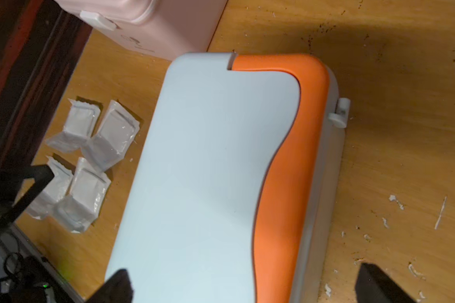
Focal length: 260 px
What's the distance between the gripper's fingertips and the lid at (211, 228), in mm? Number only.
91
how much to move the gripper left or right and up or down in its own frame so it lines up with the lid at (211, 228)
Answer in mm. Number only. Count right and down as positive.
[-22, 50]
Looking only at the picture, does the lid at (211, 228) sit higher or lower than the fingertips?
higher
